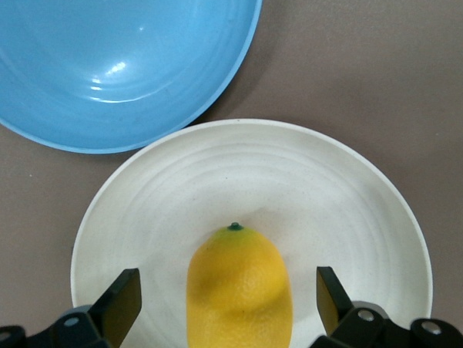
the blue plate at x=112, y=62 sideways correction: left by 0.074 m
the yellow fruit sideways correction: right by 0.006 m
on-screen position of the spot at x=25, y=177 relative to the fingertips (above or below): above
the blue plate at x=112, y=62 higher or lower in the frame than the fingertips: higher
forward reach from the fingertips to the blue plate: 0.035 m
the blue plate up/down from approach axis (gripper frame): up by 0.120 m
